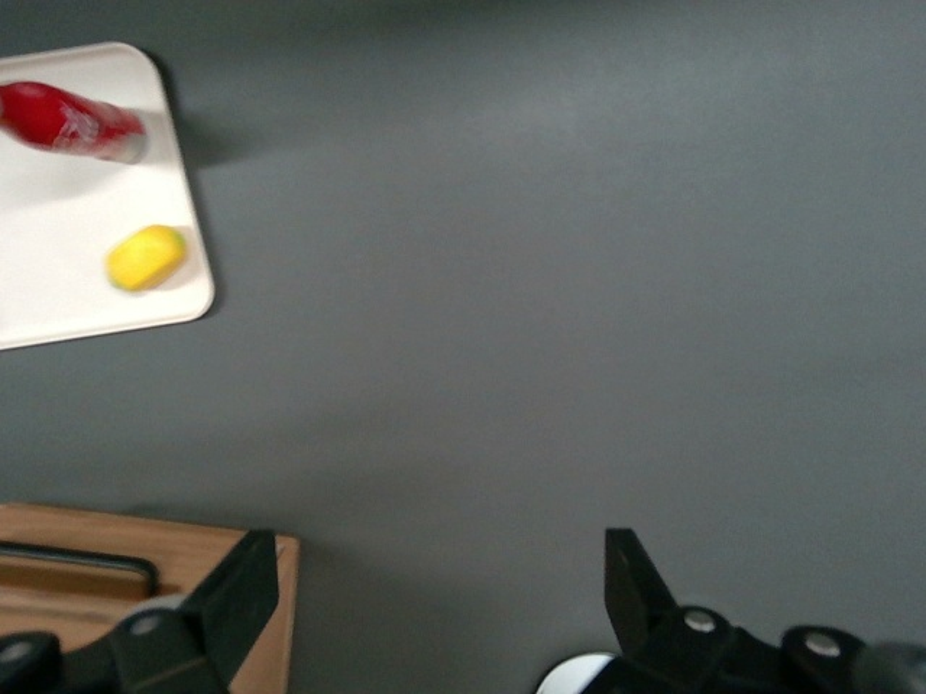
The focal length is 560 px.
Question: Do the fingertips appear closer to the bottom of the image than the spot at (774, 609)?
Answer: No

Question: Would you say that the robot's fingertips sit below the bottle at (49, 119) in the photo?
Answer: Yes

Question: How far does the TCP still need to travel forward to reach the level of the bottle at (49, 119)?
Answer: About 267 millimeters

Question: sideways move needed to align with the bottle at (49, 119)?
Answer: Left: 294 millimeters

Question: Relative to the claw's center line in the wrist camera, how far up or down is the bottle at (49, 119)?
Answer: Up: 185 millimeters

